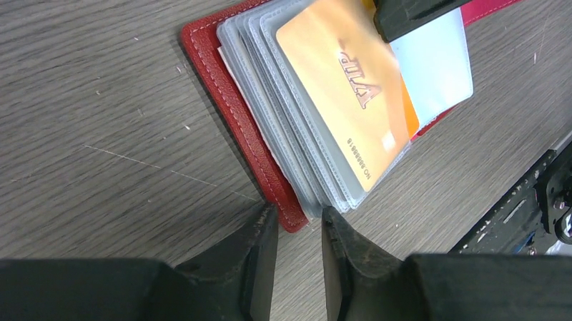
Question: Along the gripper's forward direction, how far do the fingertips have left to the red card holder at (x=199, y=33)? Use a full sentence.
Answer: The approach-axis offset between the TCP and the red card holder at (x=199, y=33) is 33 millimetres.

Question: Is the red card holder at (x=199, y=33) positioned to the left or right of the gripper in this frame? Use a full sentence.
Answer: Measured against the claw, the red card holder at (x=199, y=33) lies left.

